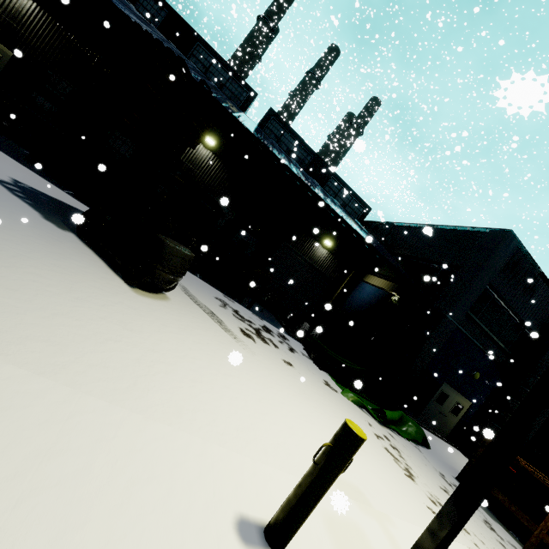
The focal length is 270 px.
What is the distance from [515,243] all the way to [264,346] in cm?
1343

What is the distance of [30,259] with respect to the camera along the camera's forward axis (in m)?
3.97

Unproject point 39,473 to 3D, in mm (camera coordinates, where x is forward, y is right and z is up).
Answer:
(1648, -1414, -1198)

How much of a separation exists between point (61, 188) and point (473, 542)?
1412 centimetres

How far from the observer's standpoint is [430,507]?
5.55 metres

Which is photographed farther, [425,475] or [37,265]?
[425,475]

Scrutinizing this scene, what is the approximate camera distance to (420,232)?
17.9 meters

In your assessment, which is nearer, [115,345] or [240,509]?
[240,509]

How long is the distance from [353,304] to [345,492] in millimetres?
15745

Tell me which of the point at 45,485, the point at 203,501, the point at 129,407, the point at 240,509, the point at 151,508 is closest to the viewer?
the point at 45,485

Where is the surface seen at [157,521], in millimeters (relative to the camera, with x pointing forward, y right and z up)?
(1836, -783, -1655)

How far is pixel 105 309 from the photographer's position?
162 inches

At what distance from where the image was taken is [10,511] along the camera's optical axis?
143 centimetres

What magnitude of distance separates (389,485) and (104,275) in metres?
6.69

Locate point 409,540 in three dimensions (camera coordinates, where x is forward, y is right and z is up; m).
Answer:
(3.63, 1.79, -3.52)

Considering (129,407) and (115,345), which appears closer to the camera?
(129,407)

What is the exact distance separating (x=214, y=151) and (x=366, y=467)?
15651 mm

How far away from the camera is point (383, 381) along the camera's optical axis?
44.8ft

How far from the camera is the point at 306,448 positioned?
14.3ft

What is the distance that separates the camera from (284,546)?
87.8 inches

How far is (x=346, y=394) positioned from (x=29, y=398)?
28.8 feet

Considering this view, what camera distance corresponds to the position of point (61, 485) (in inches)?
65.8

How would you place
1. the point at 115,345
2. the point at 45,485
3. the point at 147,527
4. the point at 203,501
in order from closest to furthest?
the point at 45,485 < the point at 147,527 < the point at 203,501 < the point at 115,345
